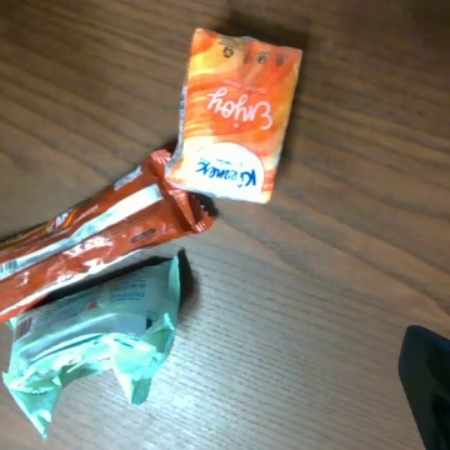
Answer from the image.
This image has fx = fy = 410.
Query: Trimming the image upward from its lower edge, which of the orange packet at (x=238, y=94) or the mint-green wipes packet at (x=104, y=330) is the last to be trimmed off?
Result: The orange packet
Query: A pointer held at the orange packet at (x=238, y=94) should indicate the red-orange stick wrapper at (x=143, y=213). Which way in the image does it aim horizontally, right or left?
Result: Left
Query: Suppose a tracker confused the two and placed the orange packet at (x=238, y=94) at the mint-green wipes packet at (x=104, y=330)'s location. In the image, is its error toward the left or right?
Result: Left
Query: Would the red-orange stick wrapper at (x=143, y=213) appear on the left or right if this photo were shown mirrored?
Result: Right
